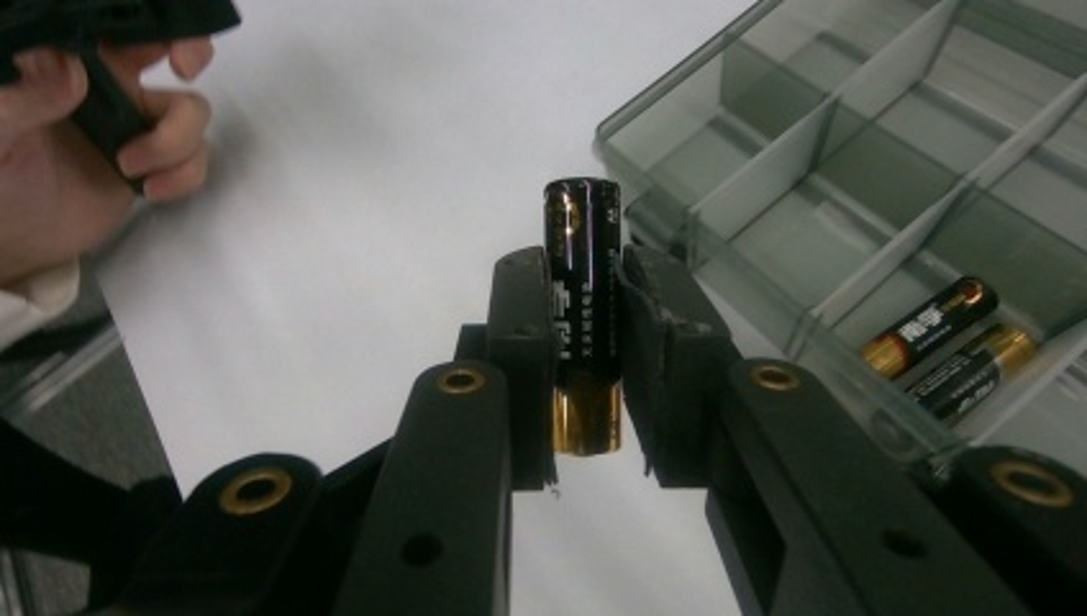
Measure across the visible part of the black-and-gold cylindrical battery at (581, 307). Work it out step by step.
True span ≈ 4.8 cm
Endpoints: (581, 178), (581, 453)
Apparent span = 453 - 178 = 275 px
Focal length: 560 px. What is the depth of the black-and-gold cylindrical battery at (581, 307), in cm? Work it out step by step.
Depth = focal length · true span / apparent span = 560 · 4.8 / 275 = 9.8 cm
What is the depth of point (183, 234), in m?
0.278
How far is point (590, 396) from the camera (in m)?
0.098
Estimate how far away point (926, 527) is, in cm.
4.9
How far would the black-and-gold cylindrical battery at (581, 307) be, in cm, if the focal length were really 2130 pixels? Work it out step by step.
Depth = focal length · true span / apparent span = 2130 · 4.8 / 275 = 37.2 cm
